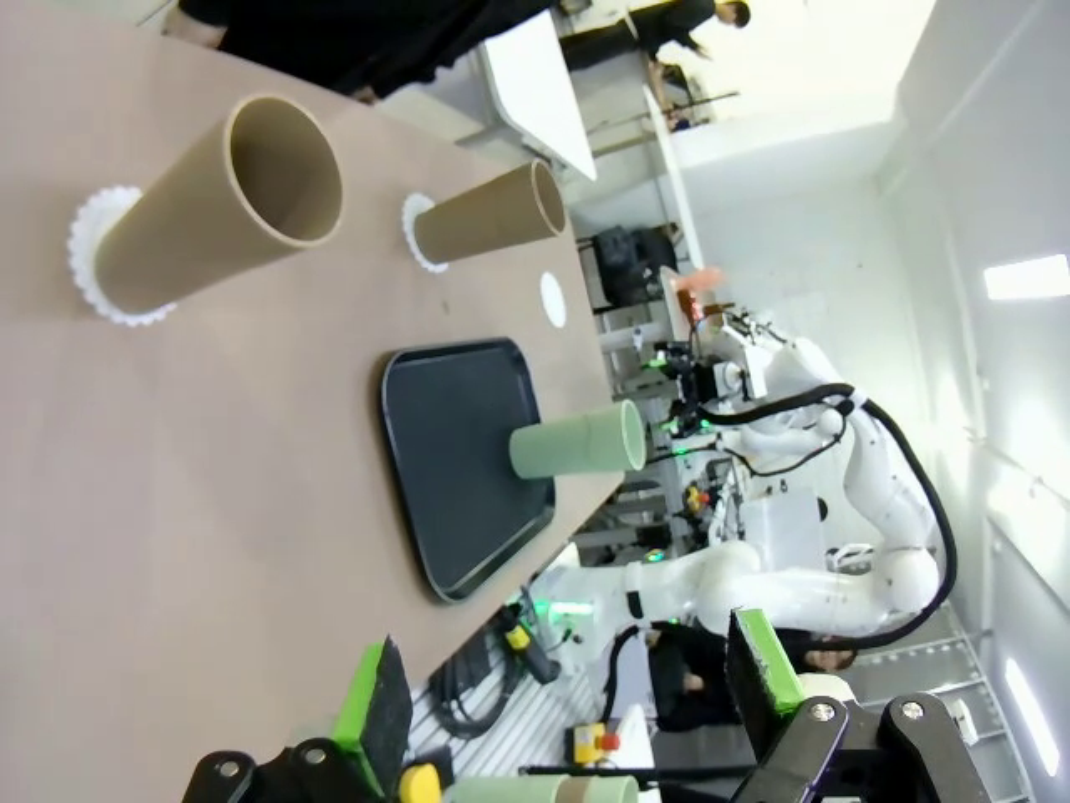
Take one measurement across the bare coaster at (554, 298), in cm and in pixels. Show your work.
Real size ≈ 9.7 cm
Opposite edges: (546, 271), (559, 326)
Size in pixels = √((559 - 546)² + (326 - 271)²) = 57 px
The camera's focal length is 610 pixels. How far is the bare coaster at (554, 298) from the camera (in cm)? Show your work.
Distance = focal length × real size / size in pixels = 610 × 9.7 / 57 = 103.8 cm
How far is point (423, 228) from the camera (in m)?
0.66
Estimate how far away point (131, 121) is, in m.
0.33
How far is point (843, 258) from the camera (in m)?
4.31
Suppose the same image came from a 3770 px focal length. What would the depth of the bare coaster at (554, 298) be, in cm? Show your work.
Distance = focal length × real size / size in pixels = 3770 × 9.7 / 57 = 641.6 cm
